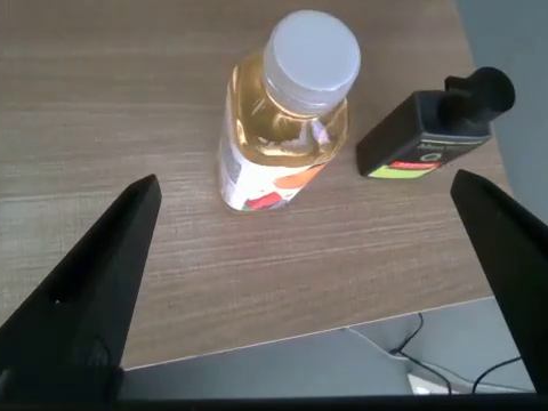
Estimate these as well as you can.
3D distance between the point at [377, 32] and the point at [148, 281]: 32.9 centimeters.
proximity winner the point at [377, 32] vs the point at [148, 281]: The point at [148, 281].
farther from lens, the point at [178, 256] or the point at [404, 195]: The point at [404, 195].
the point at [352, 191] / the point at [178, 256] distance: 16.3 centimeters.
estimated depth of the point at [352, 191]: 34.1 centimeters.
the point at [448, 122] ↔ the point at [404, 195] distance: 11.3 centimeters.
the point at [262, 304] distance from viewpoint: 30.2 centimeters.
